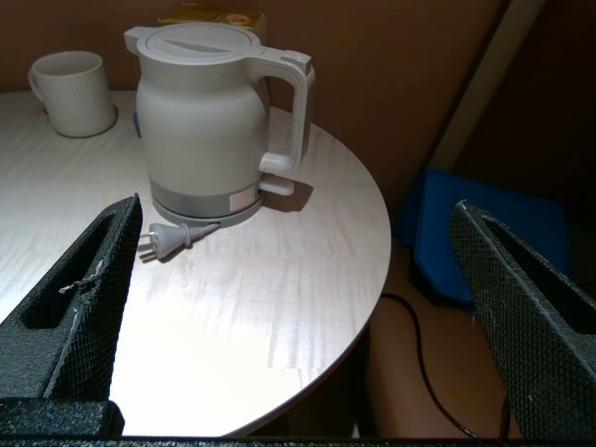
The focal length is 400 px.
point (396, 128) camera distance: 80 centimeters.
point (390, 114) camera distance: 78 centimeters.
point (226, 330) ↔ point (396, 128) distance: 59 centimeters.
distance from point (423, 300) to point (365, 239): 41 centimeters.
range point (390, 114) to point (144, 51): 54 centimeters.
